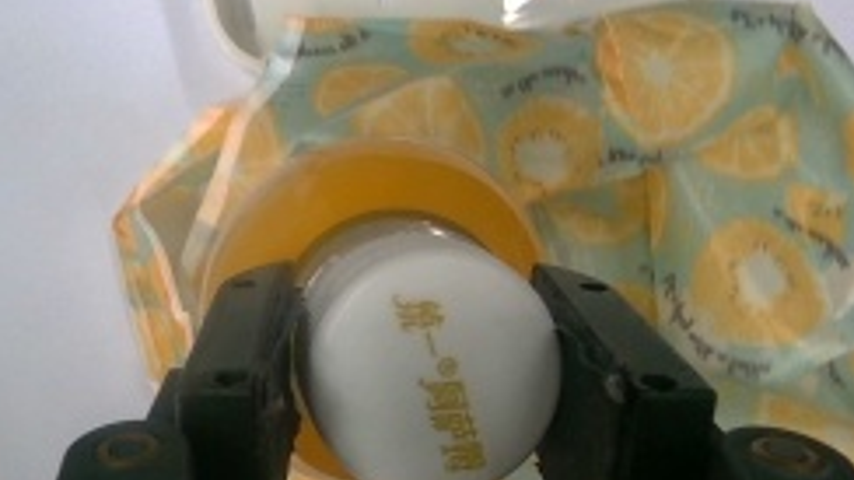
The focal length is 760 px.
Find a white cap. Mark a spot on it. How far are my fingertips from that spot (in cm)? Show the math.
Where the fingertips would meet: at (395, 338), depth ≈ 11.2 cm
White cap: at (432, 366), depth ≈ 9.0 cm
Forward = object depth - fingertip depth = 9.0 - 11.2 = -2.2 cm
Right of the fingertips ≈ 0.3 cm
Down from the fingertips ≈ 0.2 cm
Total distance = √(forward² + right² + down²) = √((-2.2)² + 0.3² + 0.2²) = 2.2 cm
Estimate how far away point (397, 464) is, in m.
0.091
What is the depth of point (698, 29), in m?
0.263
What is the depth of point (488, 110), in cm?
25.7
